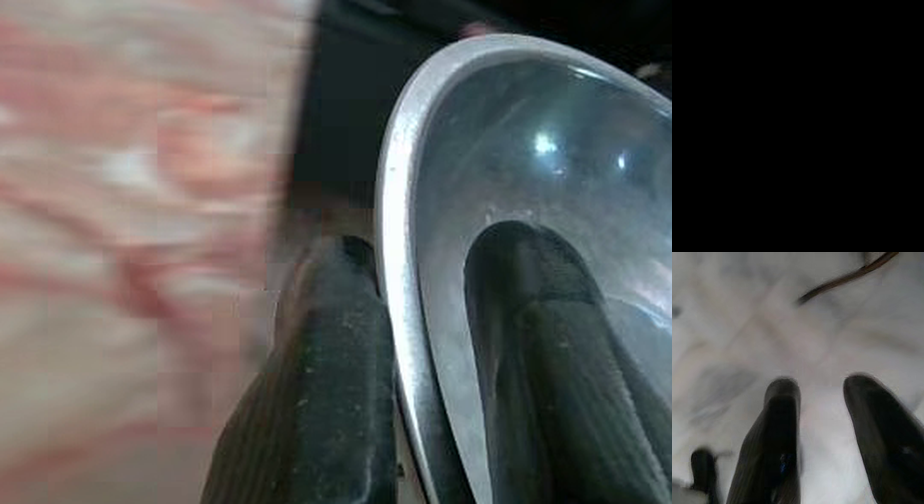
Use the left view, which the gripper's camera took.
[request] How far does the camera sit from the surface at 633,408? Report lengths in centimetres. Tell me briefly.
[reply] The depth is 6.1 cm.
[request] What's the camera depth reading for the surface at 299,50? Report lengths in centimetres. Tell me briefly.
[reply] 50.6 cm.
[request] The surface at 260,392 is how far from the surface at 423,352? Report lengths in centimetres. Tell me briefly.
[reply] Best guess: 2.3 cm.
[request] From the surface at 633,408, how far is the surface at 67,175? Report lengths in centimetres. Tell me briefly.
[reply] approx 26.4 cm
[request] Depth reading at the surface at 197,250? Report lengths in centimetres. Tell me briefly.
[reply] Its depth is about 27.9 cm.
[request] how far past the surface at 649,289 is the surface at 67,175, depth-wise
Report lengths in centimetres. Tell me briefly.
[reply] By about 9.6 cm.
[request] Let me know the depth of the surface at 260,392. Report lengths in centimetres. Tell me briefly.
[reply] It's roughly 6.7 cm from the lens.
